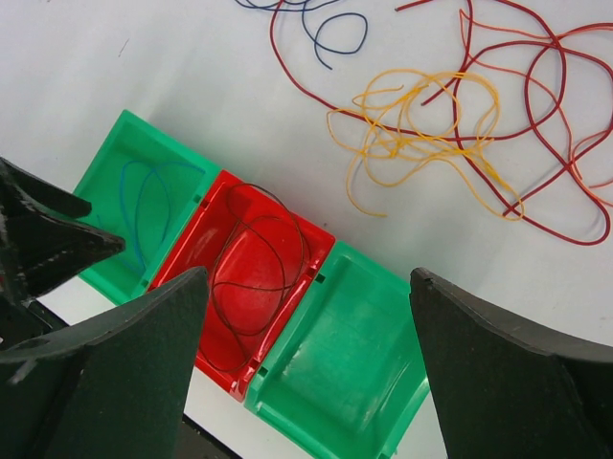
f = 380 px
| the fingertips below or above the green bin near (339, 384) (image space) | above |
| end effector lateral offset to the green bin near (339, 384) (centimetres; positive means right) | 3 |
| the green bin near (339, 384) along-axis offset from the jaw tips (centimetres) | 3 |
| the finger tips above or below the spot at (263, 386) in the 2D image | above |
